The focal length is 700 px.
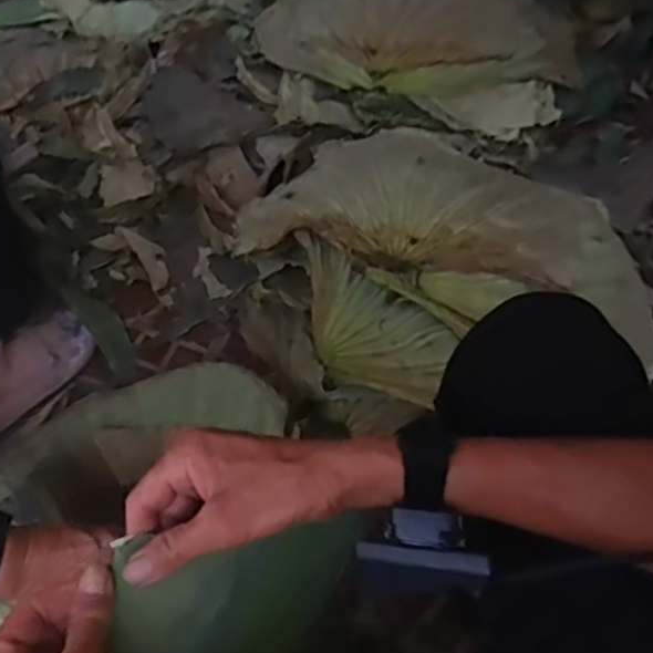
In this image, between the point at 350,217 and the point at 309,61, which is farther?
the point at 309,61

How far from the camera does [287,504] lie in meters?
0.356

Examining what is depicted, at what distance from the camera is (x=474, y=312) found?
2.539 feet

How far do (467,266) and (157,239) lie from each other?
0.506m

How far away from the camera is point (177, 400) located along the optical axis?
33.84 inches

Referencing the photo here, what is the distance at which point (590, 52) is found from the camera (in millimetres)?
1328

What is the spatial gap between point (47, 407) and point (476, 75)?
877 millimetres

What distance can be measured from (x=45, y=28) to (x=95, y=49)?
6.59 inches

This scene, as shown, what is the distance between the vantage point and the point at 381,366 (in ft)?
2.615

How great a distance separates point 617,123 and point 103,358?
1000 millimetres

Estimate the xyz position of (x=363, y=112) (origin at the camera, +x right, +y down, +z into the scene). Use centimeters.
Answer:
(6.5, -37.6, 124.0)

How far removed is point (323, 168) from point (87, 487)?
499 mm

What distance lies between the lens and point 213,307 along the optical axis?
1008 mm

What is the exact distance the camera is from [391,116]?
1.223m

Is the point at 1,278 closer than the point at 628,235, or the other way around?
the point at 1,278

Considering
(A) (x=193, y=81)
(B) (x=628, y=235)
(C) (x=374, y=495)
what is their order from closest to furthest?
(C) (x=374, y=495)
(B) (x=628, y=235)
(A) (x=193, y=81)

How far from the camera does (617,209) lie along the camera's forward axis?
118.7 cm

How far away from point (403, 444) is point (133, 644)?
18.3 centimetres

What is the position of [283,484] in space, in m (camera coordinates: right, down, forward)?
(-0.022, 0.081, 0.357)

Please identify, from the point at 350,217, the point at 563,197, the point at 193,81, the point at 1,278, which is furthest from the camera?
the point at 193,81

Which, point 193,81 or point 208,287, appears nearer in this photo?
point 208,287

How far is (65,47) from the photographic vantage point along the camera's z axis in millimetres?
1353

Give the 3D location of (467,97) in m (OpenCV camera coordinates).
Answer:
(0.237, -0.385, 1.197)
